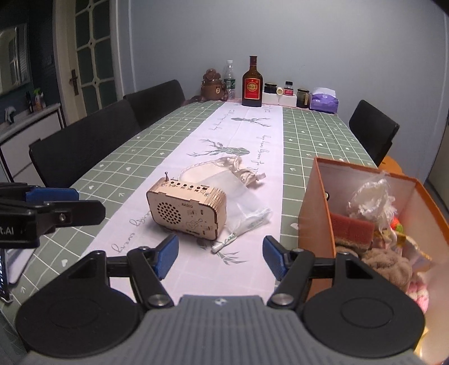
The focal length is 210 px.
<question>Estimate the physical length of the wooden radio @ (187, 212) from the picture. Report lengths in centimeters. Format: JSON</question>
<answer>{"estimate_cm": 12.4}</answer>
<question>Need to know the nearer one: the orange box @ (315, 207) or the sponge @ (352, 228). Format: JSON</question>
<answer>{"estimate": "sponge"}</answer>
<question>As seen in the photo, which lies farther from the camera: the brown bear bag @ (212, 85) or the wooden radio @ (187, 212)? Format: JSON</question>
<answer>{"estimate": "brown bear bag"}</answer>
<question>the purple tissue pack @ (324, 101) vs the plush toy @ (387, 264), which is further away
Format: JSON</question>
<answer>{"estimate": "purple tissue pack"}</answer>
